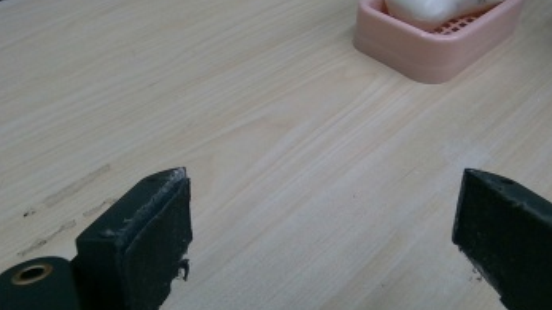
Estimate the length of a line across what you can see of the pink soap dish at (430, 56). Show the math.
Actual size ≈ 12.6 cm
Opposite edges: (353, 38), (512, 30)
Size in pixels = √((512 − 353)² + (38 − 30)²) = 159 px
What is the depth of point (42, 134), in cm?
23.2
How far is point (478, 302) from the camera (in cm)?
15.3
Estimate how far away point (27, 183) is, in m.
0.206
